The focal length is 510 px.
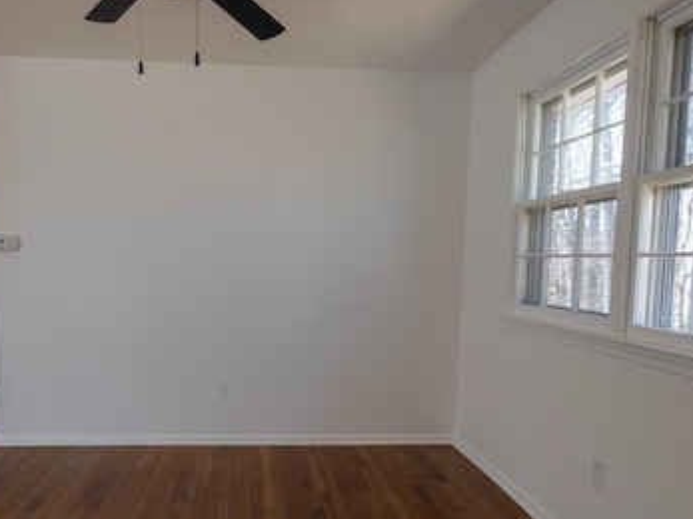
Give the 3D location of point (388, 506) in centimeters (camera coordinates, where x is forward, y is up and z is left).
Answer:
(259, -129, -21)

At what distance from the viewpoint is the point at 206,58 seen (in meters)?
3.29

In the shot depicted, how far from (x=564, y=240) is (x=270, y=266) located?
1753 millimetres

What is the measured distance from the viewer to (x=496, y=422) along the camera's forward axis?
3.07 metres

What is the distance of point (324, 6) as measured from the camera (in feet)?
8.83

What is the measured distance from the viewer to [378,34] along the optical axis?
3.04m

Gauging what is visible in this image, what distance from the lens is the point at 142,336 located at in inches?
129

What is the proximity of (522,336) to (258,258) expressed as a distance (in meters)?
1.69

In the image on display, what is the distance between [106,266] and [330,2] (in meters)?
2.07

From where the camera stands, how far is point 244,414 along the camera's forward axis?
11.1ft

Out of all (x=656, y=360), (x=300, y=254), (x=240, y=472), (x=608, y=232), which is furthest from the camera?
(x=300, y=254)

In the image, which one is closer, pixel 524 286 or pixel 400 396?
pixel 524 286

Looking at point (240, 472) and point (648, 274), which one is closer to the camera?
point (648, 274)

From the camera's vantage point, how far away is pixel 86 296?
3.21 meters

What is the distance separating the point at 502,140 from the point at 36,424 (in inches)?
137

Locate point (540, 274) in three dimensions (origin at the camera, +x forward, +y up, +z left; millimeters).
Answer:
(2941, -101, -1036)

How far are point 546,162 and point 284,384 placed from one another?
6.84 ft

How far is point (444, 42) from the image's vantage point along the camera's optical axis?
3.19m

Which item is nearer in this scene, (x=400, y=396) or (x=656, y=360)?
(x=656, y=360)

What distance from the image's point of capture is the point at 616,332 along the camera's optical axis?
213 cm

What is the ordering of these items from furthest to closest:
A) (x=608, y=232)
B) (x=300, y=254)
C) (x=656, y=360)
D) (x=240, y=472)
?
(x=300, y=254), (x=240, y=472), (x=608, y=232), (x=656, y=360)

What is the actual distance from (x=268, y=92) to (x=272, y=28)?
1.19 m

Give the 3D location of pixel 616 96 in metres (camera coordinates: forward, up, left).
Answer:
(2.43, 0.68, -1.14)
